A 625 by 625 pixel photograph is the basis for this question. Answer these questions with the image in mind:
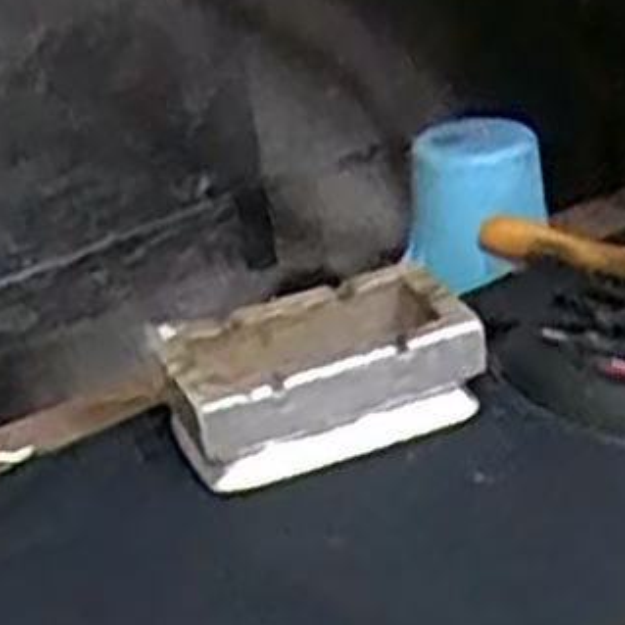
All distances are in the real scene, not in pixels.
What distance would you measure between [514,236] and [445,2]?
75.7 cm

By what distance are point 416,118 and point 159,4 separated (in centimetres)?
39.0

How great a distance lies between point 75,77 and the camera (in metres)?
1.518

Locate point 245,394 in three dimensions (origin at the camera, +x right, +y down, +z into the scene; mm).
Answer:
(-44, 55, 1016)

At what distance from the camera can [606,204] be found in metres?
1.466

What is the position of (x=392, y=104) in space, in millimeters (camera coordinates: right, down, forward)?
(95, -244, 1786)

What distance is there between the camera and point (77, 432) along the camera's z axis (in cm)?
115.3

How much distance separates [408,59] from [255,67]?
0.677 feet

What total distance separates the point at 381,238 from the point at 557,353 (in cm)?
69.1

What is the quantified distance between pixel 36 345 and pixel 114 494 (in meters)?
0.515

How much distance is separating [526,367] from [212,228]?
0.614 meters

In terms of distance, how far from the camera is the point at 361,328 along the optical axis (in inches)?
45.28

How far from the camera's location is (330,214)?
5.673 ft

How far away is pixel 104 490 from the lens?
106.7 cm

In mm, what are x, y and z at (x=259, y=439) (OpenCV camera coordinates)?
(-36, 87, 1038)

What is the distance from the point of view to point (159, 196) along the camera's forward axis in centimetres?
159.6

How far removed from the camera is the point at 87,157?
1541 mm

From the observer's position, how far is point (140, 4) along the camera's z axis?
1.541 meters
